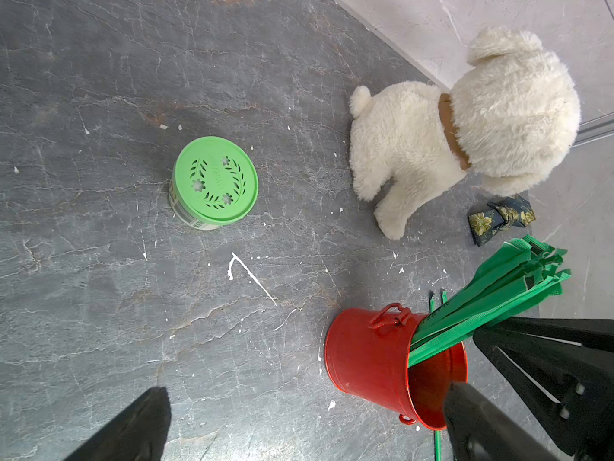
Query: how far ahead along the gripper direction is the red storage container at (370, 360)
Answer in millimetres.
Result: 131 millimetres
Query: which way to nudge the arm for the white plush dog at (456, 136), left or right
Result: right
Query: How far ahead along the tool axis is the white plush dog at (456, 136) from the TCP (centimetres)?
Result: 26.4 centimetres
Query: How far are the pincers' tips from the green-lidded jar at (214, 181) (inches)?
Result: 7.2 inches
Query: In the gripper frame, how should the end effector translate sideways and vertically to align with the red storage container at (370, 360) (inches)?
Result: 2.3 inches to the right, 5.0 inches down
